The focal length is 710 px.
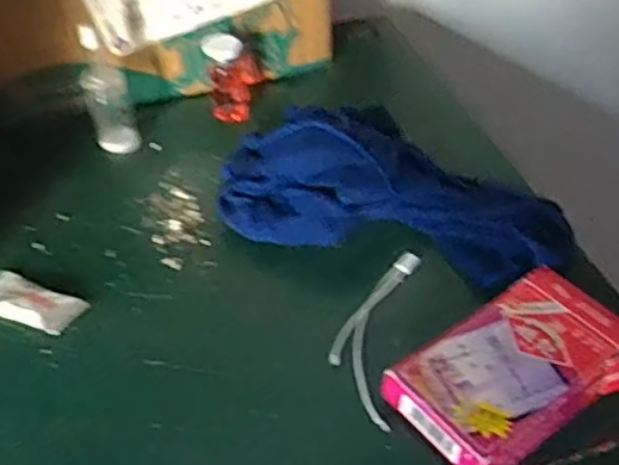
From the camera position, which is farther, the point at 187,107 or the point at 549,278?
the point at 187,107

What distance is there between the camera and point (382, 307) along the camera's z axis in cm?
36.0

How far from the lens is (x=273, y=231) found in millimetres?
391

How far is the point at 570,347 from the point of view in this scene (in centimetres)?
31.3

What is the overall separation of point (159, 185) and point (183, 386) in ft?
0.478

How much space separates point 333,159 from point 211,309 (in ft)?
0.331

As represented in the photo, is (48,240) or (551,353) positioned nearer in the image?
(551,353)

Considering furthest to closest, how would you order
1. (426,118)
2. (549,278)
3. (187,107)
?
(426,118) → (187,107) → (549,278)

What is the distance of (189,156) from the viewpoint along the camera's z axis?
462 mm

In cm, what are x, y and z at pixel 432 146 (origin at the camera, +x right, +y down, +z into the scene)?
(10.3, -7.3, 58.8)

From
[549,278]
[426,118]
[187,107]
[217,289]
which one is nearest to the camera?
[549,278]

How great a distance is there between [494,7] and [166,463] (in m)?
0.576

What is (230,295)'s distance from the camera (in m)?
0.374

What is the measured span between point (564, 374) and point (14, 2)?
1.203 feet

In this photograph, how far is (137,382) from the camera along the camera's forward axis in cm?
34.3

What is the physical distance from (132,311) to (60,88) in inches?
7.01

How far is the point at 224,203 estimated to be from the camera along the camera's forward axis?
1.321 feet

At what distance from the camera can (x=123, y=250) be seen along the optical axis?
401 millimetres

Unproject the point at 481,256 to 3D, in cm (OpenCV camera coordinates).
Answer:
(9.2, 1.3, 37.4)

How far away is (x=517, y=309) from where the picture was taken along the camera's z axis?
1.088 ft

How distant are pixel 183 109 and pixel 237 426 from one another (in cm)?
24.2

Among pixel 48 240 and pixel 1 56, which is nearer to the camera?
pixel 48 240

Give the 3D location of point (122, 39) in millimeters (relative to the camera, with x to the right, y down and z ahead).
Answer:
(-116, -121, 457)
